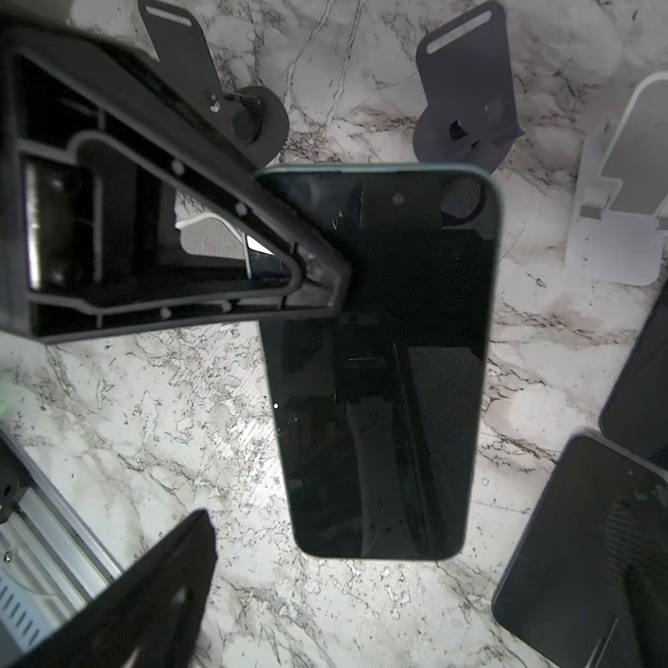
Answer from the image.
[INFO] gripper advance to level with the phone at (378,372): 0.04 meters.
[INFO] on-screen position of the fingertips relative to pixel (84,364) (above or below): Below.
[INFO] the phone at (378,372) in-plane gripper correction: Left: 0.00 meters, then up: 0.02 meters.
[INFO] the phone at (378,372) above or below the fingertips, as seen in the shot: Above.
